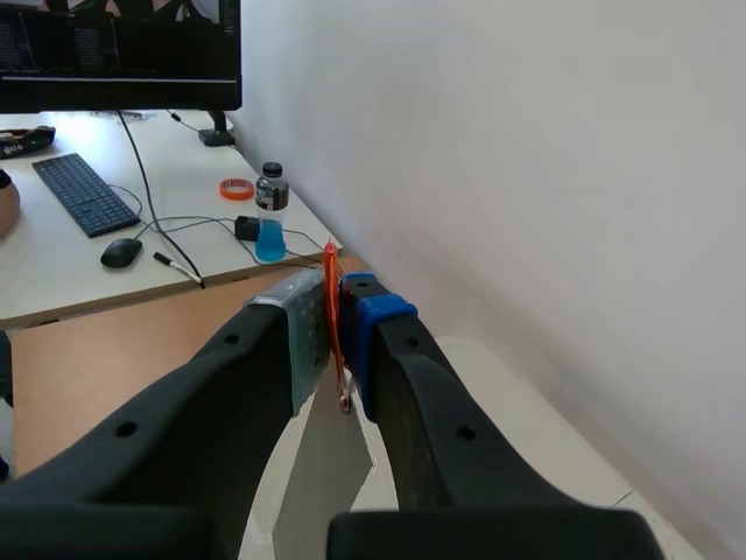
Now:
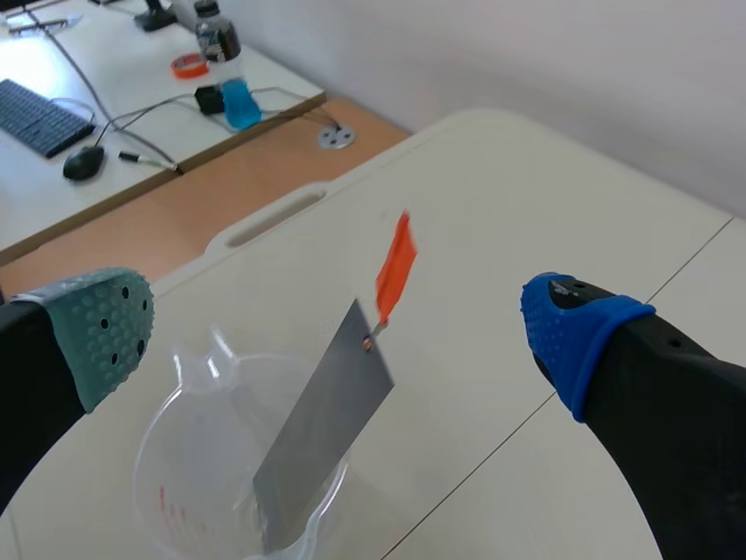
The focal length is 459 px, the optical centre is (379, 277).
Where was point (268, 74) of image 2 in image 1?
[299, 217]
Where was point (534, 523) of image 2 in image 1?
out of view
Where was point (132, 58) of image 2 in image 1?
[187, 167]
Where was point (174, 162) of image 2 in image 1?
[200, 276]
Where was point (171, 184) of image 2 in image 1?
[191, 295]
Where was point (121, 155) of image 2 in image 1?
[156, 256]
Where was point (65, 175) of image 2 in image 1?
[102, 260]
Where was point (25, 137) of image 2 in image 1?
[75, 212]
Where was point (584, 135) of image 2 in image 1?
[542, 366]
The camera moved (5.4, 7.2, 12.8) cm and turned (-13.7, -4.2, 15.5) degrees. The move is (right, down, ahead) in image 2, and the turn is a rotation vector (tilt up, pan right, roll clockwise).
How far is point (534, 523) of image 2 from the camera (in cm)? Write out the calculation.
Match in image 1: out of view, so can't triangulate
Depth ≈ 24.7 cm
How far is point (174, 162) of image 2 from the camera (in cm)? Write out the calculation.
Match in image 1: (200, 276)
Lens distortion: small
Corrected for the turn = (200, 276) rotated by (13.7, 4.2, -15.5) degrees = (226, 211)
Shift in x = 226 − 174 = 52 px
Pixels from centre = 226 − 379 = -153 px
Depth = (focal length × move right − pixels from centre × move ahead) / shift = (459 × 5.4 − (-153) × 12.8) / 52 = (2478.6 − (-1958.4)) / 52 = 4437 / 52 = 85.3 cm
